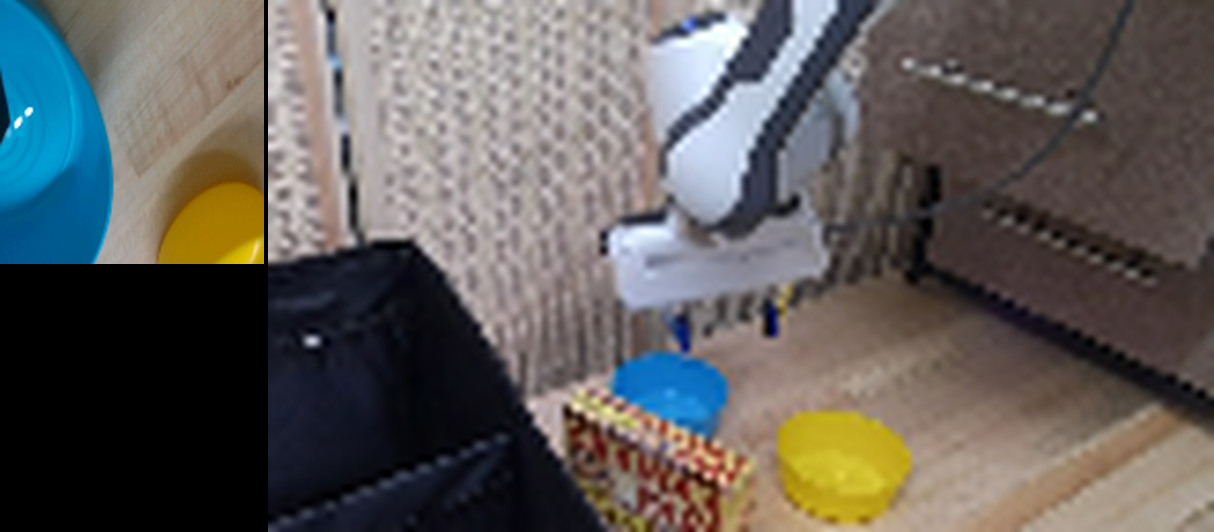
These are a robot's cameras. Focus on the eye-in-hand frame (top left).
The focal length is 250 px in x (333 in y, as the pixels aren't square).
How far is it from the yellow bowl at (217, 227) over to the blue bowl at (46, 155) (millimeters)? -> 110 millimeters
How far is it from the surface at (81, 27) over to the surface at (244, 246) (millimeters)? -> 129 millimeters
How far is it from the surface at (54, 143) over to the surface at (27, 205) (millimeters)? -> 33 millimeters
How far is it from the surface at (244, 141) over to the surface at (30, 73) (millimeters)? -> 139 millimeters
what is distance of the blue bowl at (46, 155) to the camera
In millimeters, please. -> 147 millimeters
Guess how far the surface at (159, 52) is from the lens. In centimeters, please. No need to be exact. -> 14 centimeters
